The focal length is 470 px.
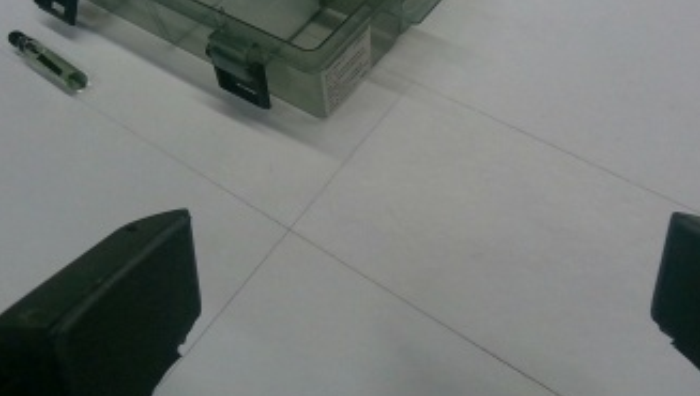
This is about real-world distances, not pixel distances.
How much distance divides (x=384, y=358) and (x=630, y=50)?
0.627ft

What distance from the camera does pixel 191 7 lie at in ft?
0.64

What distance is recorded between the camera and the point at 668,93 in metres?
0.21

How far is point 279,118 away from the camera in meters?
0.21

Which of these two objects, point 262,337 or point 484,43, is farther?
point 484,43

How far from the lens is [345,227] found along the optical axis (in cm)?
18.3

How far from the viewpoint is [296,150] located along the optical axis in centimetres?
20.3

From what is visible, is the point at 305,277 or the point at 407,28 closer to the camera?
the point at 305,277

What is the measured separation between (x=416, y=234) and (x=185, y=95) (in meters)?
0.13

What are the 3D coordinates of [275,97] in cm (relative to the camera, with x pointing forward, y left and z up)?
(21.9, 3.4, 4.7)

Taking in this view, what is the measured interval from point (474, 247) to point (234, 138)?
0.11m

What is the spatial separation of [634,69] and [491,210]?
11.0cm

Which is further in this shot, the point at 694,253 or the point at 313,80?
the point at 313,80

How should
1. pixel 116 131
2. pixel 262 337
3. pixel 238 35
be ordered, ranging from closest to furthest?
pixel 262 337, pixel 238 35, pixel 116 131

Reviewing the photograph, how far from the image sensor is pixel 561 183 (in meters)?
0.19

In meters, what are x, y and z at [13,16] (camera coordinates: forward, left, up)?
(0.262, 0.180, 0.098)

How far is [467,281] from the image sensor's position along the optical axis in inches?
6.63

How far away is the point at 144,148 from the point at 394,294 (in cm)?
12.7

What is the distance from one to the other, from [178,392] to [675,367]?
0.17 meters

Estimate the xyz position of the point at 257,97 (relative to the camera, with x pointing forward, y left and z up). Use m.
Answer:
(0.204, 0.039, 0.043)

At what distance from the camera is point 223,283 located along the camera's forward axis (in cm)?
17.6

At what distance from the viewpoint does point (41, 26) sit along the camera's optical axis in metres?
0.26

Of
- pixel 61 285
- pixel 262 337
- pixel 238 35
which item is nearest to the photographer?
pixel 61 285
